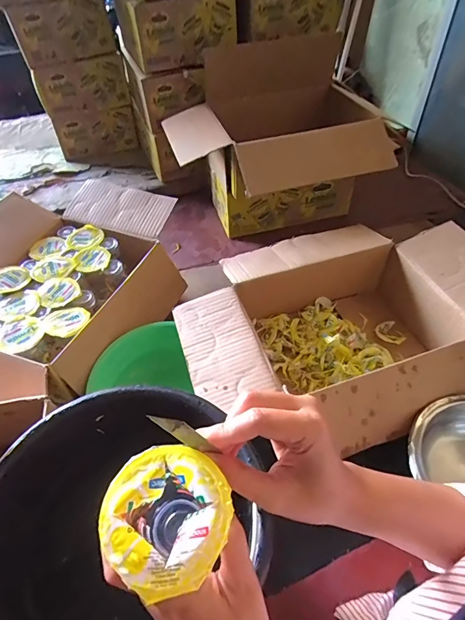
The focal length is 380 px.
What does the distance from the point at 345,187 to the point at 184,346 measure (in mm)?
586

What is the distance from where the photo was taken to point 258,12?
2.882 feet

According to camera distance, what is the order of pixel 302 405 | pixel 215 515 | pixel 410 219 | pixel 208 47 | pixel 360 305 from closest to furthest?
pixel 215 515, pixel 302 405, pixel 360 305, pixel 208 47, pixel 410 219

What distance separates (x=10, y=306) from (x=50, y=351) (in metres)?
0.104

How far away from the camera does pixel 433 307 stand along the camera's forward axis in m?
0.690

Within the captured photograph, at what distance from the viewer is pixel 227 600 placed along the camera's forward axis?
217 mm

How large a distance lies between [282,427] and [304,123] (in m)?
1.001

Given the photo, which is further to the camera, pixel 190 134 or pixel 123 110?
pixel 123 110

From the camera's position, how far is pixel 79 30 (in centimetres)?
96.1

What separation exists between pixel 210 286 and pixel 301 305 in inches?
8.28

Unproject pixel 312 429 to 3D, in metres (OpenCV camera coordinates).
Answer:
(0.048, 0.072, 0.227)

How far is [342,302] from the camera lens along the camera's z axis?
822 mm

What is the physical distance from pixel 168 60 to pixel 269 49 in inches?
9.47

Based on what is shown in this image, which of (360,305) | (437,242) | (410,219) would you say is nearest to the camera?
(437,242)

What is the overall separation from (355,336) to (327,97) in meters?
0.622

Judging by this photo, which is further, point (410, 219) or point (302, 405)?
point (410, 219)

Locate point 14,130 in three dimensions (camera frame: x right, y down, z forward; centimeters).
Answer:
(-78.2, -64.4, 135.8)

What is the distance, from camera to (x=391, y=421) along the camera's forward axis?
22.54 inches

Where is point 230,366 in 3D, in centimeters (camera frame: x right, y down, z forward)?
(-0.3, 8.7, 58.0)

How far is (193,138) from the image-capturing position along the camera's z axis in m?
0.826

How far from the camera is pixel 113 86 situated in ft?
3.547

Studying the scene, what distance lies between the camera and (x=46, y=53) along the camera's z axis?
0.969m

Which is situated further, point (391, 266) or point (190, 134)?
point (190, 134)
